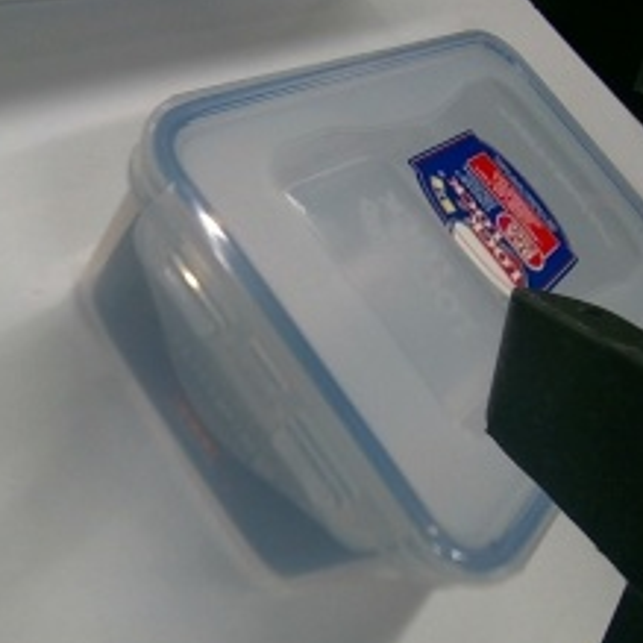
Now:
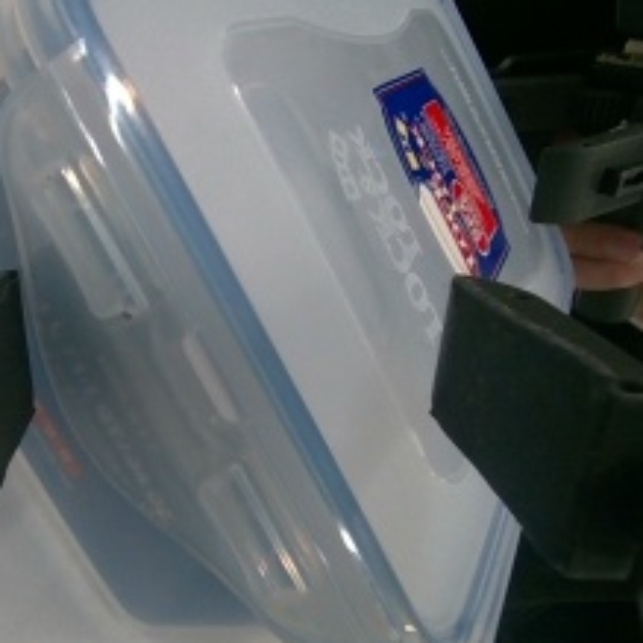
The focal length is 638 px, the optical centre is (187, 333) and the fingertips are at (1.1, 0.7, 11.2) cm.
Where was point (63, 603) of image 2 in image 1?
[221, 561]
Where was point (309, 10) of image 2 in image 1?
[347, 115]
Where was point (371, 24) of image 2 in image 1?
[412, 110]
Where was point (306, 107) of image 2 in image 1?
[340, 186]
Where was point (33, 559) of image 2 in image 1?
[193, 526]
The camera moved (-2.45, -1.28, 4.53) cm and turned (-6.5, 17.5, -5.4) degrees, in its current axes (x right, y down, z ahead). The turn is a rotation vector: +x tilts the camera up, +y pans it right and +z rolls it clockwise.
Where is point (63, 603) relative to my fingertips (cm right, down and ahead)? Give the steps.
In image 1: (221, 561)
Lens distortion: small
Corrected for the turn = (221, 561) rotated by (6.5, -17.5, 5.4) degrees = (6, 481)
Disparity in y = 481 − 603 = -122 px
Pixels from centre = 481 − 333 = 148 px
Depth = (focal length × move down − pixels from centre × move ahead) ÷ disparity = (638 × (-1.28) − 148 × 4.53) ÷ (-122) = (-816.64 − 670.44) ÷ (-122) = -1487.08 ÷ (-122) = 12.2 cm
Right of the camera = (x − centre x) × depth ÷ focal length = (63 − 187) × 12.2 ÷ 638 = -2.4 cm
Down from the camera = (y − centre y) × depth ÷ focal length = (603 − 333) × 12.2 ÷ 638 = 5.2 cm
From the fingertips = (right, down, depth) − fingertips = (-2.4, 5.2, 12.2) − (1.1, 0.7, 11.2) = (-3.5, 4.5, 1.0) cm
Would the fingertips close on that exact spot? no
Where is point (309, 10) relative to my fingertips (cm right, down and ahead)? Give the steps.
In image 1: (347, 115)
Lens distortion: small
Corrected for the turn = (347, 115) rotated by (6.5, -17.5, 5.4) degrees = (175, 47)
Disparity in x = 175 − 309 = -134 px
Pixels from centre = 175 − 187 = -12 px
Depth = (focal length × move right − pixels from centre × move ahead) ÷ disparity = (638 × (-2.45) − (-12) × 4.53) ÷ (-134) = (-1563.1 − (-54.36)) ÷ (-134) = -1508.74 ÷ (-134) = 11.3 cm
Right of the camera = (x − centre x) × depth ÷ focal length = (309 − 187) × 11.3 ÷ 638 = 2.2 cm
Down from the camera = (y − centre y) × depth ÷ focal length = (10 − 333) × 11.3 ÷ 638 = -5.7 cm
From the fingertips = (right, down, depth) − fingertips = (2.2, -5.7, 11.3) − (1.1, 0.7, 11.2) = (1.1, -6.4, 0.1) cm
Would the fingertips close on that exact spot? no
